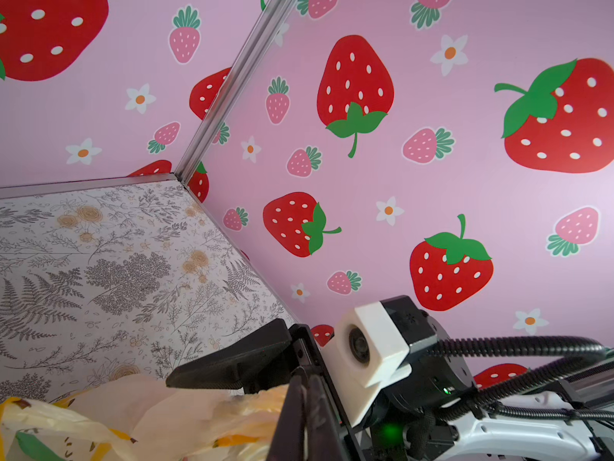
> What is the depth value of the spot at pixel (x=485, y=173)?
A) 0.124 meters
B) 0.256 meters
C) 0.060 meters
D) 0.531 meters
D)
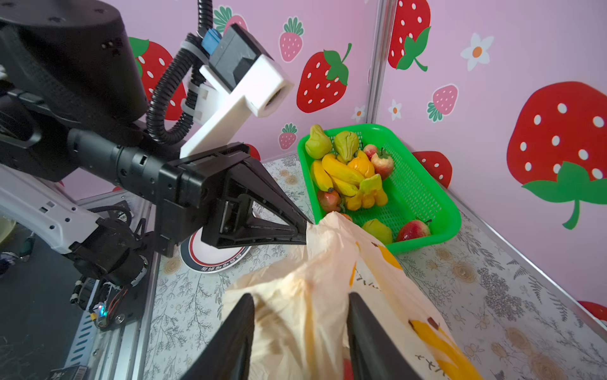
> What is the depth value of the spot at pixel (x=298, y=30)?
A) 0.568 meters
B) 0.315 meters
A)
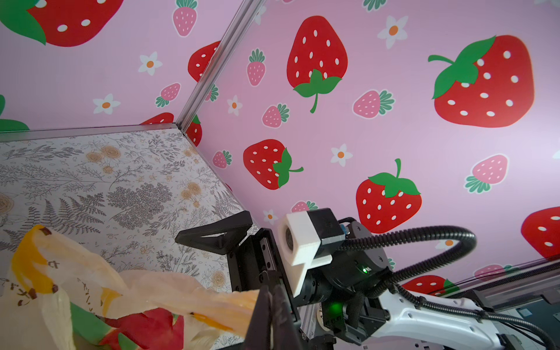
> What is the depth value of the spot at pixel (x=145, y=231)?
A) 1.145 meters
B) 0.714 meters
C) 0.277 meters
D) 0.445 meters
D)
